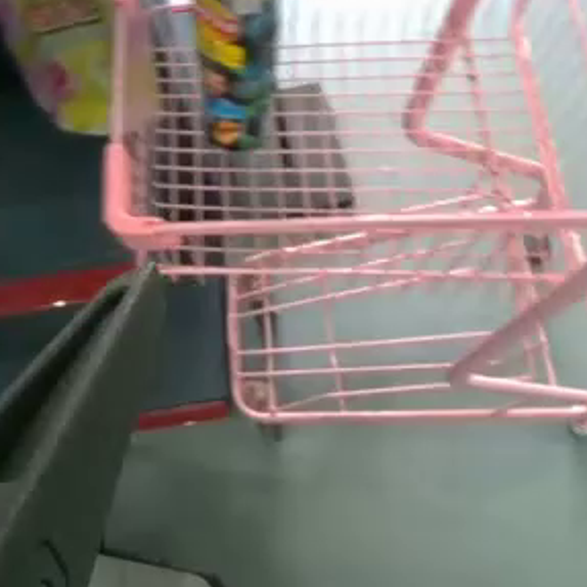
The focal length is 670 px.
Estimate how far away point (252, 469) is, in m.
1.132
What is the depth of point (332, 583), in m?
1.080
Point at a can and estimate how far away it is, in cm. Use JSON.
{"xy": [238, 23], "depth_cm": 50.4}
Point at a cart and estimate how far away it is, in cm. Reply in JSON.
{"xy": [434, 170], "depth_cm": 128.2}
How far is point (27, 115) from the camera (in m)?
0.771
